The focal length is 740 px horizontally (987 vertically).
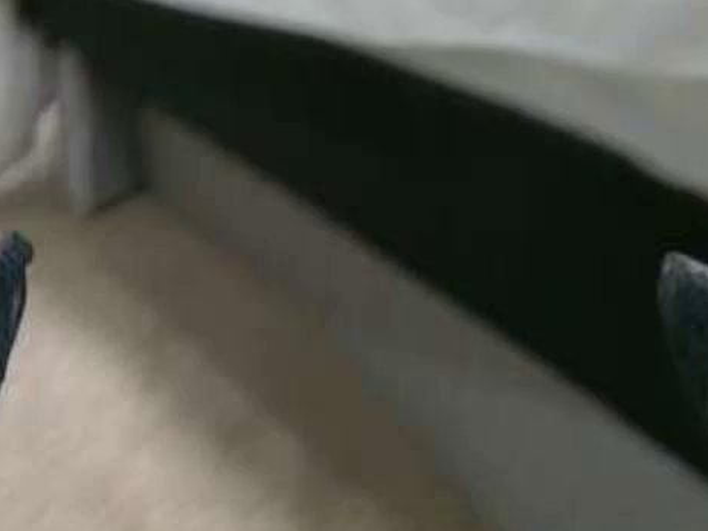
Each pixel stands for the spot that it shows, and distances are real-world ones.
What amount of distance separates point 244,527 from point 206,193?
36.8cm

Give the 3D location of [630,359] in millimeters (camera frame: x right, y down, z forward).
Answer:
(172, 45, 482)

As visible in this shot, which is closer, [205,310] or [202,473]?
[202,473]

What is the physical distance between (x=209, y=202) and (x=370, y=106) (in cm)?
34.3

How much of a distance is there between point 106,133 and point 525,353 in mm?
591

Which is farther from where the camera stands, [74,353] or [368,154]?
[74,353]

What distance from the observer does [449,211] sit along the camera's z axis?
55.4 cm

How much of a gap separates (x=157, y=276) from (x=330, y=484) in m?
0.296

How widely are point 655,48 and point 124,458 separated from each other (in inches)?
18.59

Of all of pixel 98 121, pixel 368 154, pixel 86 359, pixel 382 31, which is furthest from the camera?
pixel 98 121

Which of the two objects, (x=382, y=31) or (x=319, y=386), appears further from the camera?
(x=319, y=386)

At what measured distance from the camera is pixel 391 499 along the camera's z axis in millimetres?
619

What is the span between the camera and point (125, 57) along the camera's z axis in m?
0.785

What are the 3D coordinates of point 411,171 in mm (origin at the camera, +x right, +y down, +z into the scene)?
(42, -52, 569)

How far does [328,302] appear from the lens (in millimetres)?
748

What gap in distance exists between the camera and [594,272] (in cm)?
48.3

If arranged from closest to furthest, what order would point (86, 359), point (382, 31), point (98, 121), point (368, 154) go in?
point (382, 31) → point (368, 154) → point (86, 359) → point (98, 121)

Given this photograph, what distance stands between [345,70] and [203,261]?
32.3 cm

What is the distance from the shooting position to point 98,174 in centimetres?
92.1

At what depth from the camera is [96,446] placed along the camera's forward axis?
2.058ft

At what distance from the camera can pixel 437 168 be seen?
0.552 meters

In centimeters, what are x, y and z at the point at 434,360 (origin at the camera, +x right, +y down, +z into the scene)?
(6.7, 6.2, 64.1)

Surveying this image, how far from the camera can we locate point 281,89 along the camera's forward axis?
2.064 ft
